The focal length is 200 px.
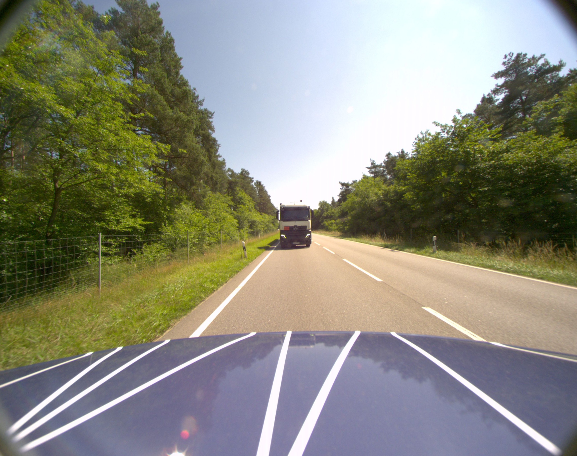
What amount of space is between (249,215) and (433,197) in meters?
30.0

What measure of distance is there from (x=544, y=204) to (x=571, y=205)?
1064 mm

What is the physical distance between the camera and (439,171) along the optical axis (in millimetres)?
14425

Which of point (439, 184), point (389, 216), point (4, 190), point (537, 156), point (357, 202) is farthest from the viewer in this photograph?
point (357, 202)

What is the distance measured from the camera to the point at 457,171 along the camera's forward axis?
14.0m

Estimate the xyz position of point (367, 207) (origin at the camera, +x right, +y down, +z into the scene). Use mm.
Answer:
(11350, -3372, 29606)

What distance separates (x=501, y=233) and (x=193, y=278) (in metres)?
19.1

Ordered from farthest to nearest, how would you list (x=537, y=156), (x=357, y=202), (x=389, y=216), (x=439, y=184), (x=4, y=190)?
(x=357, y=202), (x=389, y=216), (x=439, y=184), (x=537, y=156), (x=4, y=190)

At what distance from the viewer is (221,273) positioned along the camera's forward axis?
7.36m

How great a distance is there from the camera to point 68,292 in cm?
719

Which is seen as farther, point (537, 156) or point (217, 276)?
point (537, 156)

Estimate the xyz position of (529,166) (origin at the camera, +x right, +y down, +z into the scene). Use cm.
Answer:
(1304, -347, 1103)

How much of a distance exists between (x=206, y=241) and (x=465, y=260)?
53.3 ft

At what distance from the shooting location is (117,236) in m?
13.0

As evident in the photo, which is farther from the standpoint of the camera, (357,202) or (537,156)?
(357,202)

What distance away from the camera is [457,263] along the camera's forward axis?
26.9ft

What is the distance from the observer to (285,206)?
15.8m

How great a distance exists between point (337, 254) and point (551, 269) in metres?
8.11

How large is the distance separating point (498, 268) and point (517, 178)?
27.9 ft

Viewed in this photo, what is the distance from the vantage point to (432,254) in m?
10.2

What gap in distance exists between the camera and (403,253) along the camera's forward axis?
12.1 meters

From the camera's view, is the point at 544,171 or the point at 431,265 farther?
the point at 544,171

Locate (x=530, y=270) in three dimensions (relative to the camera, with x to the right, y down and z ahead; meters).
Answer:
(8.02, 1.34, 6.75)
